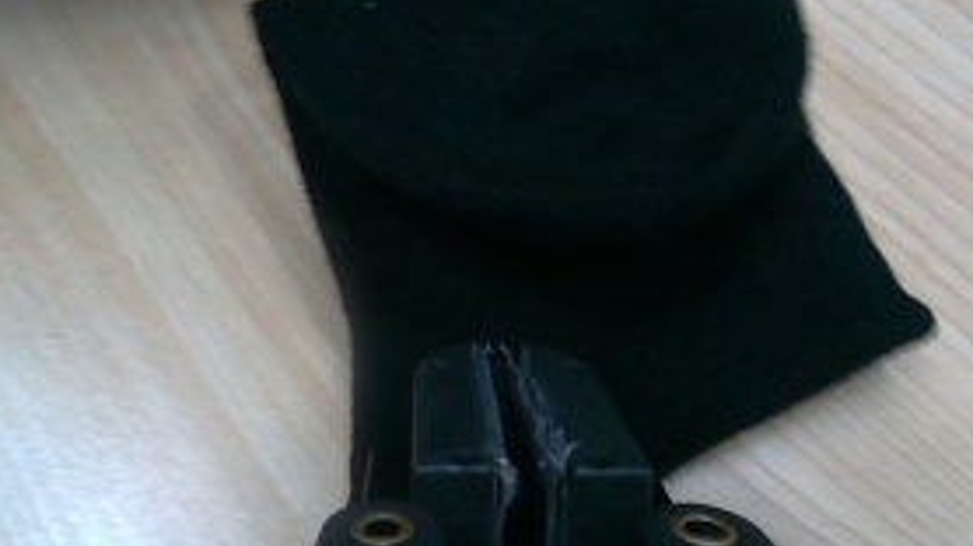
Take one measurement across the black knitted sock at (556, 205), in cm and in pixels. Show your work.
Physical size ≈ 7.5 cm
Edge pixels: (331, 254), (817, 150)
Apparent size = sqrt((817 - 331)^2 + (254 - 150)^2) = 497 px
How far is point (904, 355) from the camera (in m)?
0.119
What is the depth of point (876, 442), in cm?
11.5
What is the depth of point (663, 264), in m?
0.102
